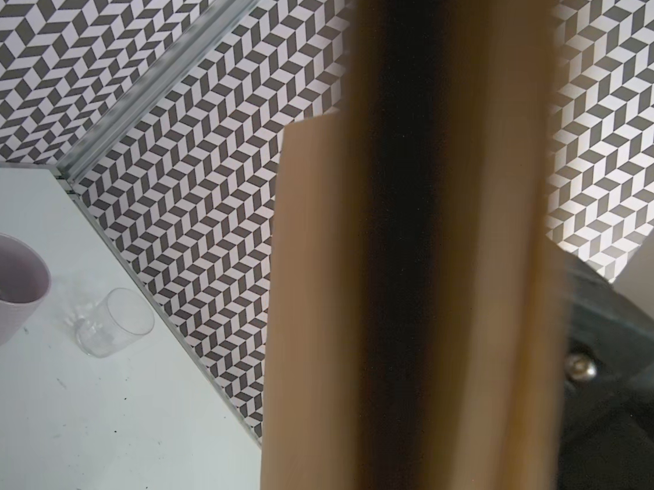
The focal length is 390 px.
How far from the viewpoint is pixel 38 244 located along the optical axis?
22.72 inches

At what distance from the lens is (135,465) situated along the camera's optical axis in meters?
0.505

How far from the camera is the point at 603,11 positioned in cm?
59.9

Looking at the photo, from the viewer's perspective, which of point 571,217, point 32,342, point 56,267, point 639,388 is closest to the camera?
point 639,388

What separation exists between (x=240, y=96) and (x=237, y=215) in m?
0.191

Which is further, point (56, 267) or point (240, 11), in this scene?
point (240, 11)

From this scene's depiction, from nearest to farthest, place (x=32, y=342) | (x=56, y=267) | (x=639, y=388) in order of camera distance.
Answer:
(x=639, y=388) → (x=32, y=342) → (x=56, y=267)

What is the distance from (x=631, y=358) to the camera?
0.094 meters

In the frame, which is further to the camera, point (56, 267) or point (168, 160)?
point (168, 160)

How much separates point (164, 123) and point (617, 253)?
0.801m

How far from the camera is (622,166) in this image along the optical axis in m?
0.623

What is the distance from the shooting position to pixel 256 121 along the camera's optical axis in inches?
27.05

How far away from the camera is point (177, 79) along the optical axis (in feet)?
2.265

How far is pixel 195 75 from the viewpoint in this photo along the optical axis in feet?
2.264

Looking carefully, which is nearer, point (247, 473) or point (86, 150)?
point (247, 473)

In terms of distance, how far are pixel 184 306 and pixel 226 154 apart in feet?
0.938

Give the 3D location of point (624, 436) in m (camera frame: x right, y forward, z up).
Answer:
(0.080, 0.100, -0.048)

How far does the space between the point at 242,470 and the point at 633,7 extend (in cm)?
92.4

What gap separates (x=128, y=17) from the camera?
0.560m

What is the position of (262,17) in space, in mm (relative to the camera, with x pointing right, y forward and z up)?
(-102, 661, 343)

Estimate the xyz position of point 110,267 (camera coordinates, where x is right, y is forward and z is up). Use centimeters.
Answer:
(-36.6, 67.2, -4.0)

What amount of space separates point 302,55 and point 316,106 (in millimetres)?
77

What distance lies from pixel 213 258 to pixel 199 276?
4.5 cm
